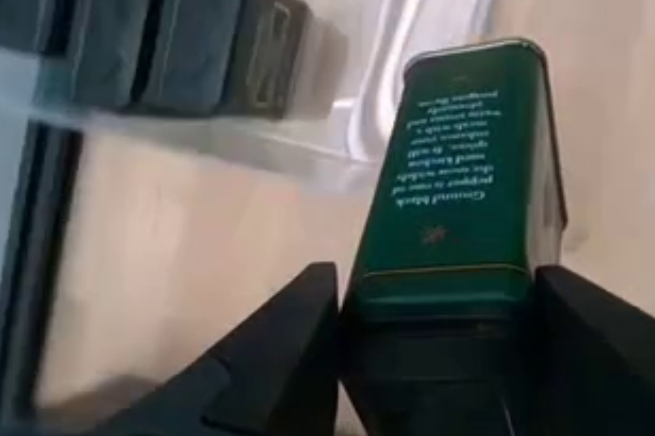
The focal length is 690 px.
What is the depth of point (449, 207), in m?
0.108
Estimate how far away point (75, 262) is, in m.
0.355
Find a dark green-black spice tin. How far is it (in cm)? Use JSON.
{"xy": [464, 224], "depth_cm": 10.4}
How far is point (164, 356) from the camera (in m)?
0.350
